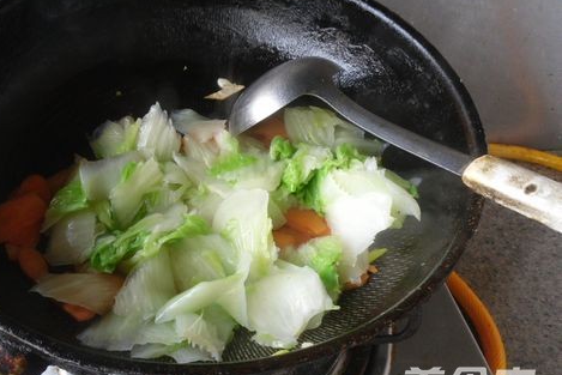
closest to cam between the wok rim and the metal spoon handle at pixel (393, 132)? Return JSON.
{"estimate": "wok rim"}
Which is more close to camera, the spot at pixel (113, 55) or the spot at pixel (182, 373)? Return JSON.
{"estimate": "spot at pixel (182, 373)"}
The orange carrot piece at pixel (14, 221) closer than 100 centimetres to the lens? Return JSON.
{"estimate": true}
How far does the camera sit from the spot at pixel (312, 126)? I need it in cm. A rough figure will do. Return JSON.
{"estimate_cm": 61}
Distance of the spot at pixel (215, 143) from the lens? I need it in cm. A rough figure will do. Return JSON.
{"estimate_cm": 62}
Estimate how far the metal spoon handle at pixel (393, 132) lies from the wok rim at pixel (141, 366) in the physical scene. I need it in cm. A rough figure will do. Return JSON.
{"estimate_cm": 21}
